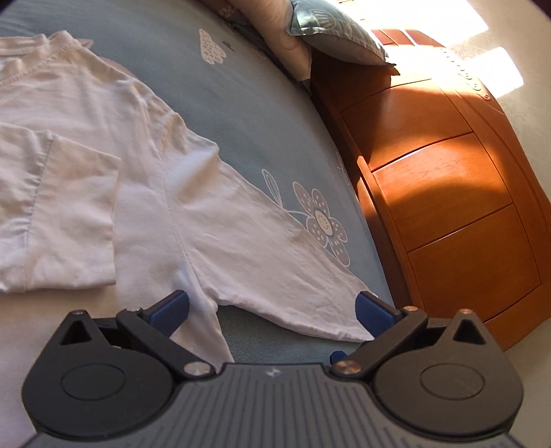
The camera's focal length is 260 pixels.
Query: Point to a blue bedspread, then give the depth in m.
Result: 261,103, 0.42 m
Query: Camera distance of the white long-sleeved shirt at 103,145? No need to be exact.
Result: Somewhere near 0.14 m.
